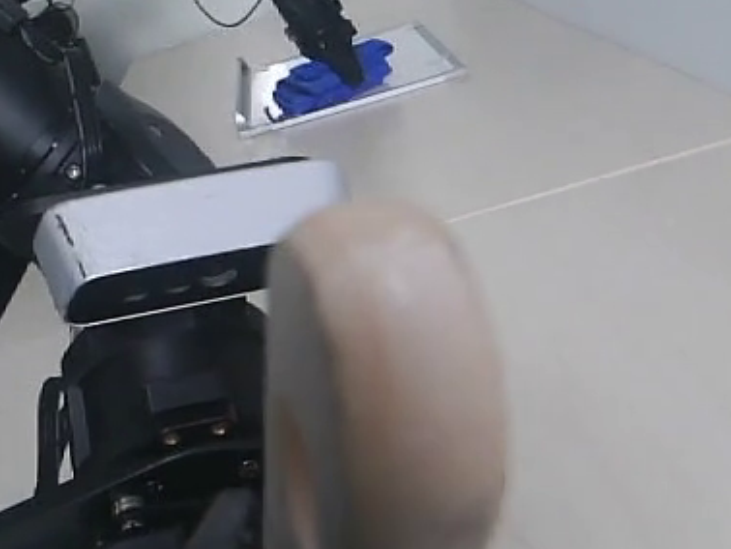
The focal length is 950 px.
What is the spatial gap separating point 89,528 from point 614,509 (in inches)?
11.08

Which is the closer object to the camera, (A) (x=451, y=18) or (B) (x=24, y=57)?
(B) (x=24, y=57)

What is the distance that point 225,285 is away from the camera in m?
0.245

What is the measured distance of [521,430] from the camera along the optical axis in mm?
511

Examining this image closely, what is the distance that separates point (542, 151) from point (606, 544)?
493mm

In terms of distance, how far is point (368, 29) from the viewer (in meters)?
1.500

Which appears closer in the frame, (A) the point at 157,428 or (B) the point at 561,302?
(A) the point at 157,428

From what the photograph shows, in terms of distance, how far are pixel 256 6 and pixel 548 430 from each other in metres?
1.516

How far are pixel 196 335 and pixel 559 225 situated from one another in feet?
1.647

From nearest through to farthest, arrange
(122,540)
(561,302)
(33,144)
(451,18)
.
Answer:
(122,540) → (33,144) → (561,302) → (451,18)

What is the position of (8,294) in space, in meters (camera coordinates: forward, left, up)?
(1.145, 0.435, -0.025)

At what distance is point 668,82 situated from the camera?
3.055 feet

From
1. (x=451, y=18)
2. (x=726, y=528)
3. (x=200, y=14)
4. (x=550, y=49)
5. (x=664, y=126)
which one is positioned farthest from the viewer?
(x=200, y=14)

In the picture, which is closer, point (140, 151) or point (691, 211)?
point (140, 151)

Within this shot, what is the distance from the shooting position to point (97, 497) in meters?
0.226

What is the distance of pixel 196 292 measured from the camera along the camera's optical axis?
0.243 metres

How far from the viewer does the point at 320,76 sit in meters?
1.157

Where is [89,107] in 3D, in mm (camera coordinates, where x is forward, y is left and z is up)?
(318, 92, 56)

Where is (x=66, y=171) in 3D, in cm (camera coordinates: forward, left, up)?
(31.8, 10.0, 3.5)

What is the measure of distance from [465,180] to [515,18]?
551 mm

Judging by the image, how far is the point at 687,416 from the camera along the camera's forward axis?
489mm

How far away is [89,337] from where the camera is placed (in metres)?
0.260

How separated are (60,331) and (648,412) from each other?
48.8 centimetres
